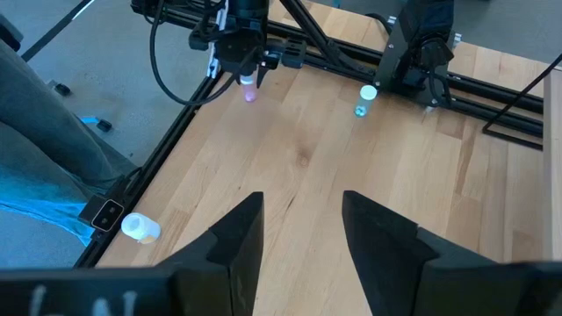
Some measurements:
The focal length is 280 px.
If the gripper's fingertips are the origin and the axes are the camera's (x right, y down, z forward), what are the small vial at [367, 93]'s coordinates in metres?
(0.138, -0.124, 0.375)
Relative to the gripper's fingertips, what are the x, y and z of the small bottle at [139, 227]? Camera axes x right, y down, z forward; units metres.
(-0.210, 0.084, 0.287)
